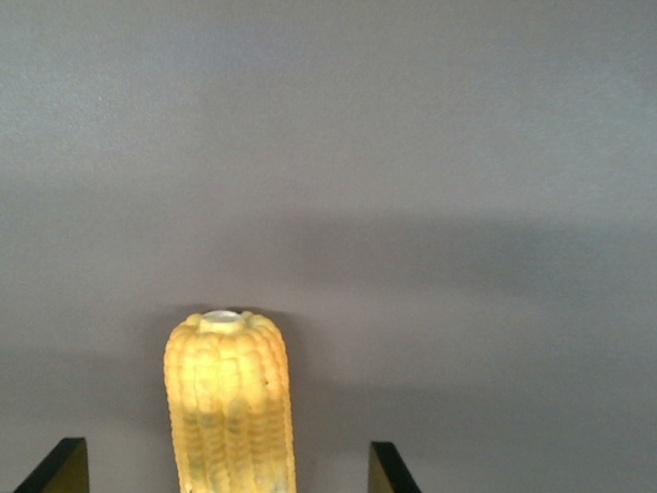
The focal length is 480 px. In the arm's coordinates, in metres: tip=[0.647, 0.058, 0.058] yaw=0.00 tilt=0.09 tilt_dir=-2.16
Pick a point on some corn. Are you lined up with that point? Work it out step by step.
Corn: pixel (227, 413)
Spot straight below the gripper: (236, 432)
Gap right in the picture ≈ -0.003 m
Gap up in the picture ≈ 0.008 m
Picture right, in the arm's axes = (cos(yaw), sin(yaw)) = (cos(0.00), sin(0.00)) = (1.000, 0.000)
Picture up, in the arm's axes = (-sin(yaw), cos(yaw)) = (0.000, 1.000)
Move = gap right × picture right + gap up × picture up = -0.003 × (1.000, 0.000) + 0.008 × (0.000, 1.000) = (-0.003, 0.008) m
Goal = tip + move = (0.647, 0.058) + (-0.003, 0.008) = (0.644, 0.066) m
Distance to move = √((-0.003)² + 0.008²) = 0.009 m
Lined up (within 0.02 m)? 0.009 < 0.02, so yes
